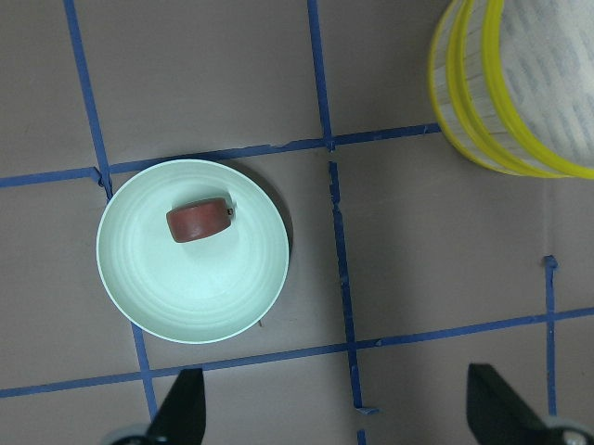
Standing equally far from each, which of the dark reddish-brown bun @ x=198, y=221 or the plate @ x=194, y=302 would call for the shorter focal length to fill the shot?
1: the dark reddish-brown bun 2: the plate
2

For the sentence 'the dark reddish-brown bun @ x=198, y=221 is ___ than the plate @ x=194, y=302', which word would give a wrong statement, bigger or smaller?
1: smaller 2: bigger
2

